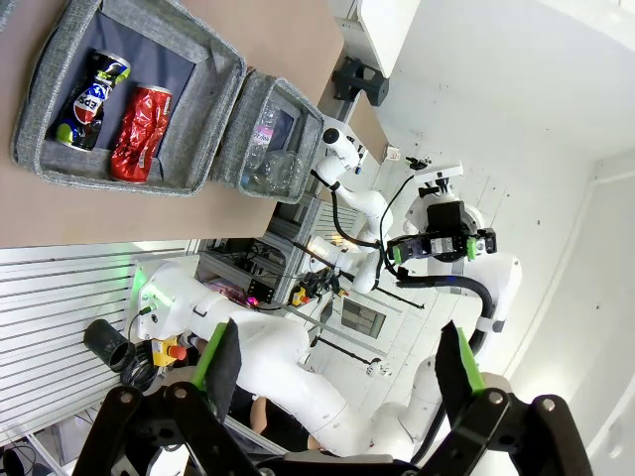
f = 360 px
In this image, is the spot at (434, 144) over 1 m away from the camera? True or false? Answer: true
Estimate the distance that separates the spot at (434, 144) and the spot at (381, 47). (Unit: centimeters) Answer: 242.5 cm
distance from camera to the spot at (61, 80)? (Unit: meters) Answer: 0.239 m
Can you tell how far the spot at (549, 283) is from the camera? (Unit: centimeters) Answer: 301.5 cm
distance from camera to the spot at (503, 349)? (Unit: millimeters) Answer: 3234 mm
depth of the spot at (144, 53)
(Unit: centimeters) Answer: 38.1 cm
